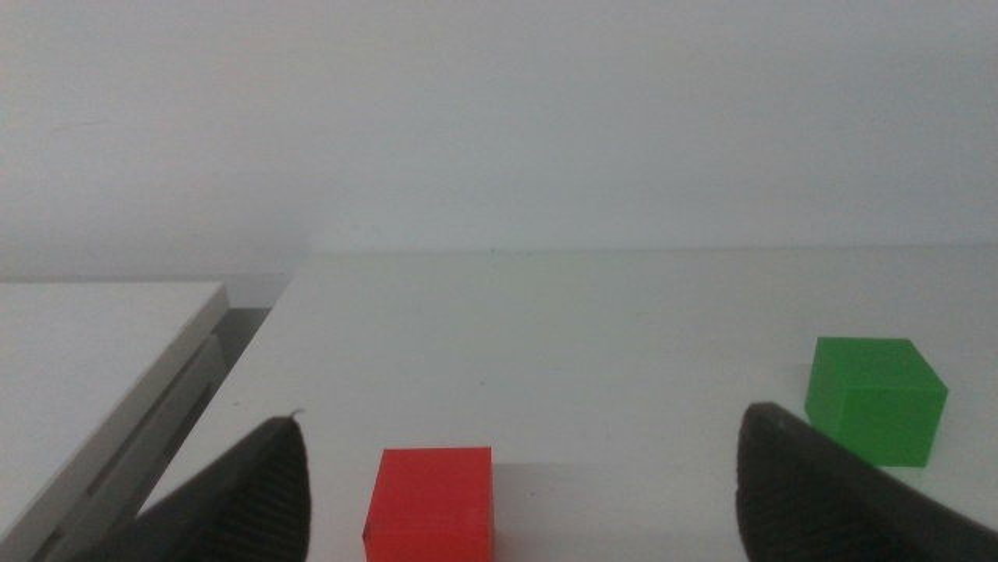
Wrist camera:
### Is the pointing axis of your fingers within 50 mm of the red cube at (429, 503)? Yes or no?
No

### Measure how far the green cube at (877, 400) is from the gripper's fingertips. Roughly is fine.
312 mm

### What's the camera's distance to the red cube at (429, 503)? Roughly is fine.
272 mm

